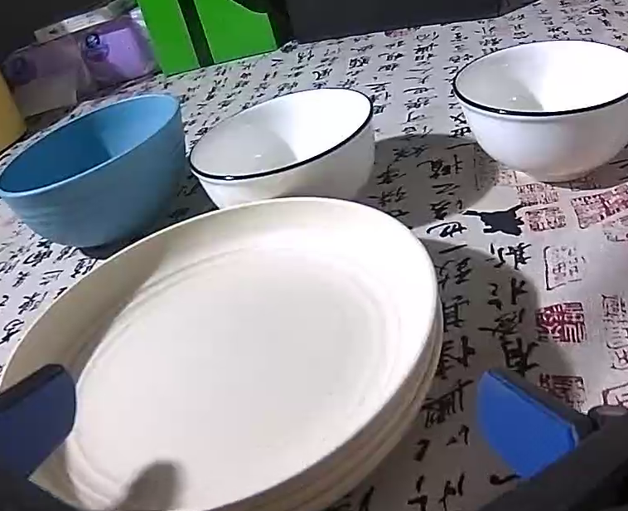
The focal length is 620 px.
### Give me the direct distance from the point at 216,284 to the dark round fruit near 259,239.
I don't see a dark round fruit.

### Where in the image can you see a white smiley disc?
I can't see the white smiley disc here.

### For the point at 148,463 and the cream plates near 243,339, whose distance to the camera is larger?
The cream plates near 243,339 sits farther back.

